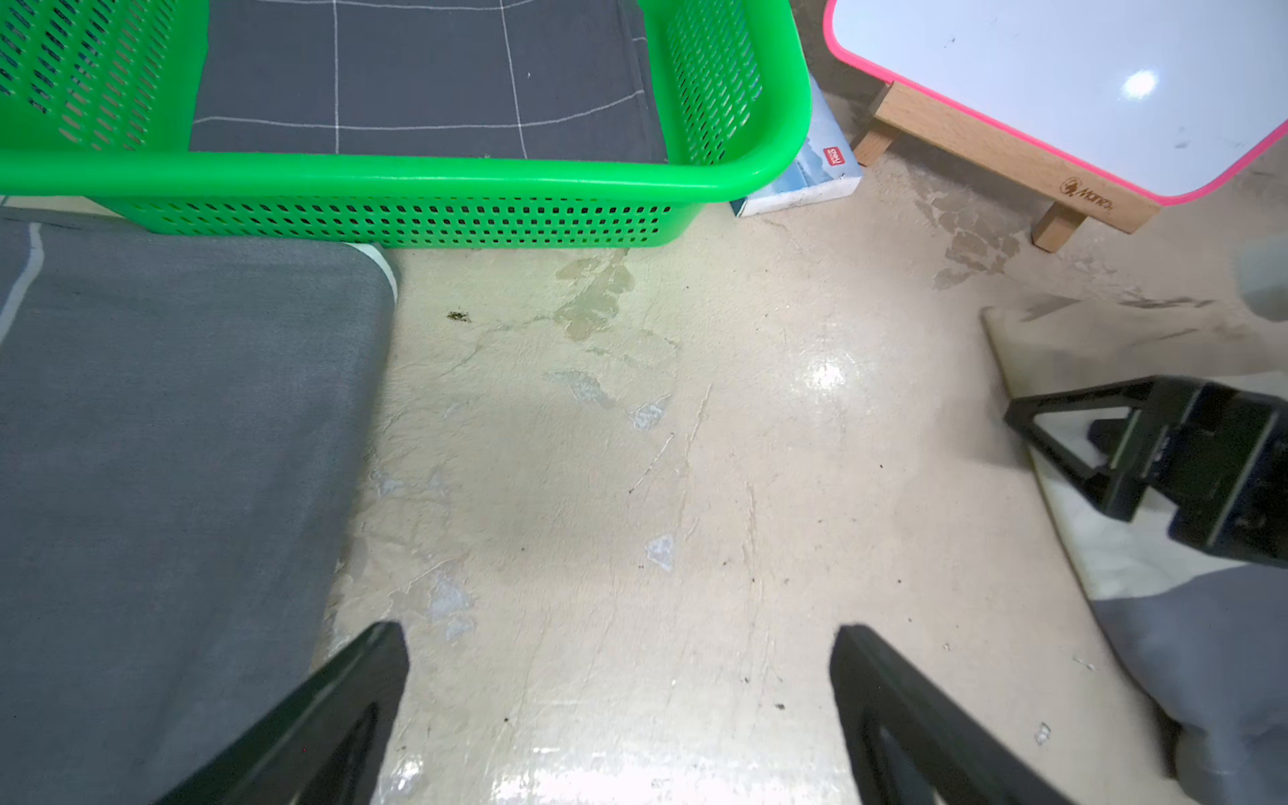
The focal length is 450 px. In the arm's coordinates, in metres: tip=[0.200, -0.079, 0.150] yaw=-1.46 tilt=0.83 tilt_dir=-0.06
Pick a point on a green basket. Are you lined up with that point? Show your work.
Green basket: pixel (100, 62)
Where the gripper would land, going straight down: (579, 599)
Gap right in the image ~ -0.253 m
Gap up in the image ~ 0.241 m
Image right, in the arm's axes = (cos(yaw), sin(yaw)) = (cos(-1.46), sin(-1.46)) = (0.111, -0.994)
Image up, in the arm's axes = (-sin(yaw), cos(yaw)) = (0.994, 0.111)
Move = gap right * image right + gap up * image up = -0.253 * (0.111, -0.994) + 0.241 * (0.994, 0.111) = (0.211, 0.278) m
Target = tip + move = (0.200, -0.079) + (0.211, 0.278) = (0.411, 0.199) m
Length of the move = sqrt(0.211**2 + 0.278**2) = 0.349 m
Lined up (within 0.02 m)? 0.349 >= 0.02, so no
